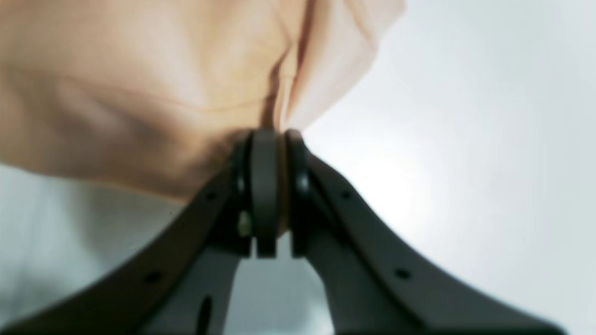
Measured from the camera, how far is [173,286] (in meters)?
0.05

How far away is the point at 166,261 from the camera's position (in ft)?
0.20

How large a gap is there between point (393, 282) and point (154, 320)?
0.138 ft

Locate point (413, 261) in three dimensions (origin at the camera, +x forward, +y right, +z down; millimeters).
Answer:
(64, 23, 19)

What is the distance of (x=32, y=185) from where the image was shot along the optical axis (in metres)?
0.13

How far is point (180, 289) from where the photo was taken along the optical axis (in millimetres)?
56

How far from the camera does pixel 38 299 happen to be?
0.14 metres

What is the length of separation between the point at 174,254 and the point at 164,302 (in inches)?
0.49

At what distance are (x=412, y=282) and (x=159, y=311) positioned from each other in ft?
0.15

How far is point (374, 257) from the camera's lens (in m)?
0.06

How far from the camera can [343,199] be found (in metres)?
0.08

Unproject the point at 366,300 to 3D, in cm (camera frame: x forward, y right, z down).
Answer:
(6.3, 1.4, 2.7)

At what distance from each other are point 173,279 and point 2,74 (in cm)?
11.9

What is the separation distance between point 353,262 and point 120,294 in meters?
0.05

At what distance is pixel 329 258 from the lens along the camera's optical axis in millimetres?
81

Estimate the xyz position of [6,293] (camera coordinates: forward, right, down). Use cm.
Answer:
(13.8, -14.4, 6.2)

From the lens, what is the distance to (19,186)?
0.13 meters
